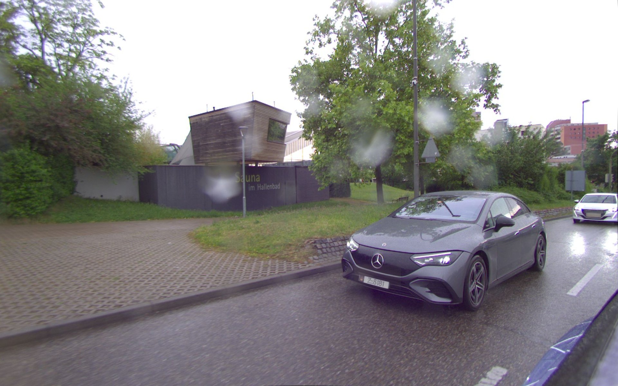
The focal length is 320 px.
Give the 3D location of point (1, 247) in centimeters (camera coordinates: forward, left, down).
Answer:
(722, 686, 126)

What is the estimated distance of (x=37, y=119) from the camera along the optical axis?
1262cm

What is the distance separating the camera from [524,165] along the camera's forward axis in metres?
22.2

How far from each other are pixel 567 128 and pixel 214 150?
24.1 meters

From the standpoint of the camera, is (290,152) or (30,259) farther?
(290,152)

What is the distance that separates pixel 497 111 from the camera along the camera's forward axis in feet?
49.9

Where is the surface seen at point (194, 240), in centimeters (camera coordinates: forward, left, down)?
(823, 285, 128)

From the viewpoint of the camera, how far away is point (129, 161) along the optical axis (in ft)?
59.9

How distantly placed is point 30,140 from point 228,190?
11657 mm

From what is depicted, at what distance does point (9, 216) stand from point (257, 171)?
49.6 ft

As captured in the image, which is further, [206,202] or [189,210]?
[206,202]

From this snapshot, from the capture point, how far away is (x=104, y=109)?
57.3 feet

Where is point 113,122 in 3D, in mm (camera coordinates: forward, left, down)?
(16330, 9780, -3317)

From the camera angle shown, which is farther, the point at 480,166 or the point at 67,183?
the point at 480,166

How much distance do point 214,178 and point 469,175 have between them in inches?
620

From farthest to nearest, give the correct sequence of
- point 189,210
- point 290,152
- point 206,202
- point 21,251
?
point 290,152 → point 206,202 → point 189,210 → point 21,251

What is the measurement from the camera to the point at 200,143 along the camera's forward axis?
24.2 m

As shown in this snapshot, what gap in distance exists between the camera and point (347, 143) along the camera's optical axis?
1579 cm

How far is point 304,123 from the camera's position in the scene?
66.4 feet

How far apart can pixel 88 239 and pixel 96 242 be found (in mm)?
588

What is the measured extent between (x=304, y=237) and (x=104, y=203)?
14.2 m

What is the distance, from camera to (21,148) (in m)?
11.6

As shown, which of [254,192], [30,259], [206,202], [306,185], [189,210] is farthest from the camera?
[306,185]
